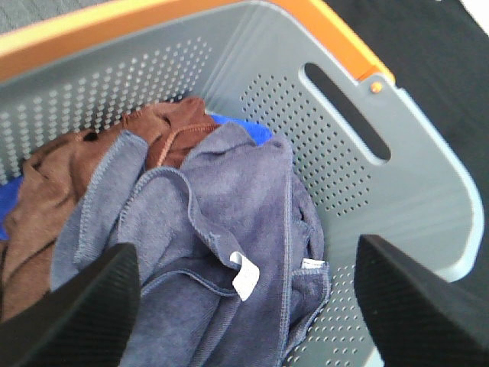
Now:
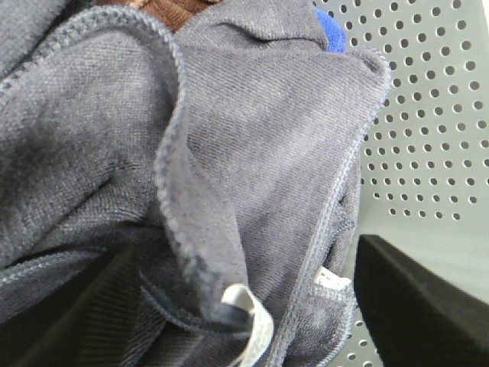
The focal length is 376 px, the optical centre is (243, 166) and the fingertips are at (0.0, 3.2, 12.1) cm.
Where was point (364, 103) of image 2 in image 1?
[281, 163]
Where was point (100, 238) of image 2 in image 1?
[175, 265]
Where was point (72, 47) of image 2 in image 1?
[143, 189]
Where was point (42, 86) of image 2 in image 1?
[138, 207]
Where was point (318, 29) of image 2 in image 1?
[246, 138]
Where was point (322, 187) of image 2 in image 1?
[280, 212]
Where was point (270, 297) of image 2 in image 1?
[273, 280]
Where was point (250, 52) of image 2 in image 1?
[216, 161]
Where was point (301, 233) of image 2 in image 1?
[278, 240]
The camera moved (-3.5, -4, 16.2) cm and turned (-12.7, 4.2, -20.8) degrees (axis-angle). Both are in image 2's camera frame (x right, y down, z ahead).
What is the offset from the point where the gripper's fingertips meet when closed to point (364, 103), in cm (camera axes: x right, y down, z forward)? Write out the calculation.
Match in image 1: (281, 163)
Lens distortion: small
Without the rotation = (281, 163) rotated by (12.7, -4.2, 20.8) degrees = (268, 89)
Disparity in x = 268 − 364 = -96 px
Pixels from centre = 268 − 243 = 25 px
Depth = (focal length × move right − pixels from centre × move ahead) ÷ disparity = (376 × (-3.5) − 25 × 16.2) ÷ (-96) = (-1316 − 405) ÷ (-96) = -1721 ÷ (-96) = 17.9 cm
Right of the camera = (x − centre x) × depth ÷ focal length = (364 − 243) × 17.9 ÷ 376 = 5.8 cm
Down from the camera = (y − centre y) × depth ÷ focal length = (103 − 166) × 17.9 ÷ 376 = -3.0 cm
From the fingertips = (right, down, depth) − fingertips = (5.8, -3.0, 17.9) − (0.0, 3.2, 12.1) = (5.8, -6.2, 5.8) cm
If I closed now, would that point be between the fingertips? no
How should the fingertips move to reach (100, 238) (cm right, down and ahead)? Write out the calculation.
Match in image 1: (175, 265)
Lens distortion: small
Without the rotation = (175, 265) rotated by (12.7, -4.2, 20.8) degrees = (133, 147)
Disparity in y = 147 − 238 = -91 px
Pixels from centre = 147 − 166 = -19 px
Depth = (focal length × move down − pixels from centre × move ahead) ÷ disparity = (376 × (-4) − (-19) × 16.2) ÷ (-91) = (-1504 − (-307.8)) ÷ (-91) = -1196.2 ÷ (-91) = 13.1 cm
Right of the camera = (x − centre x) × depth ÷ focal length = (100 − 243) × 13.1 ÷ 376 = -5.0 cm
Down from the camera = (y − centre y) × depth ÷ focal length = (238 − 166) × 13.1 ÷ 376 = 2.5 cm
From the fingertips = (right, down, depth) − fingertips = (-5.0, 2.5, 13.1) − (0.0, 3.2, 12.1) = (-5.0, -0.7, 1.0) cm
If I closed now, would that point be between the fingertips? maybe
